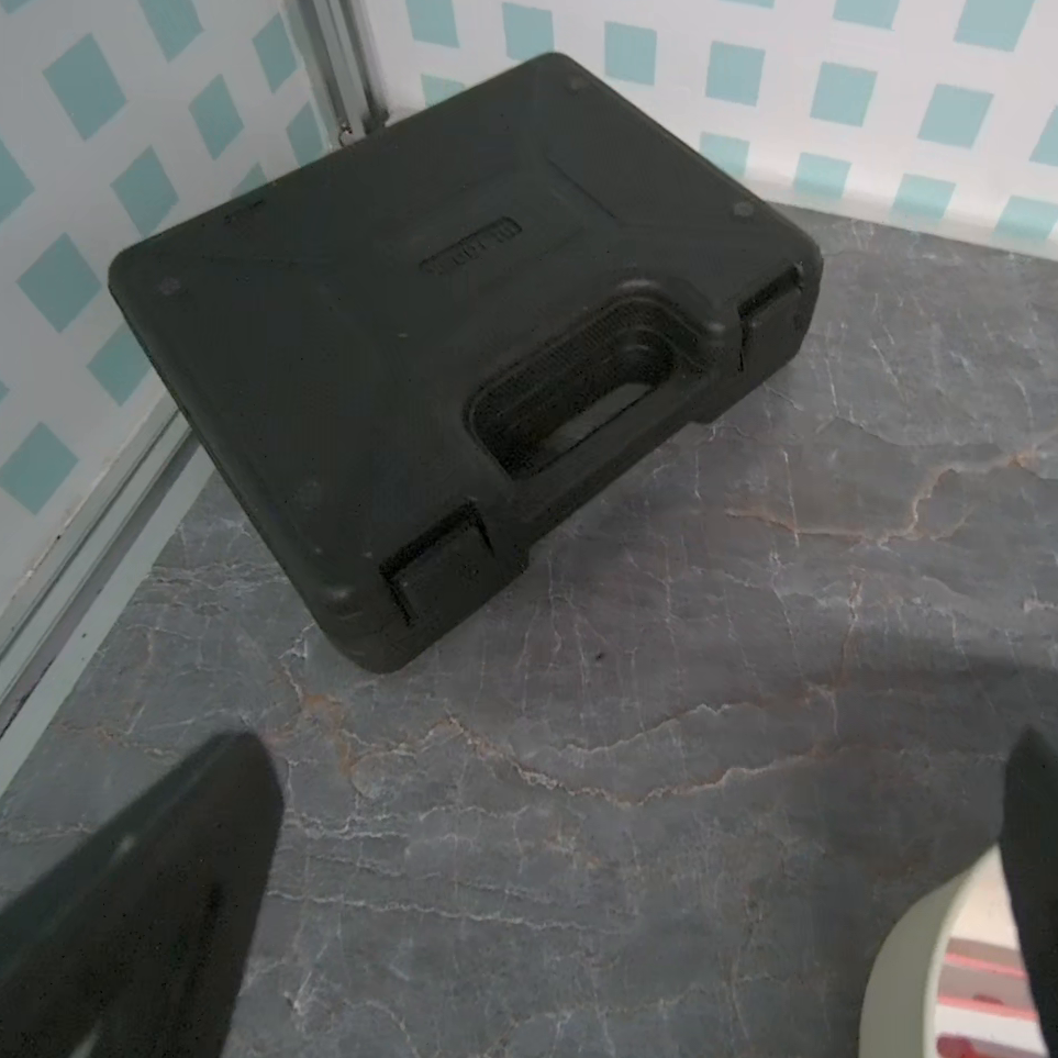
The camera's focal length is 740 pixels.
The estimated width of the black case is 0.233 metres.
The distance from the camera to the black case is 0.290 metres.
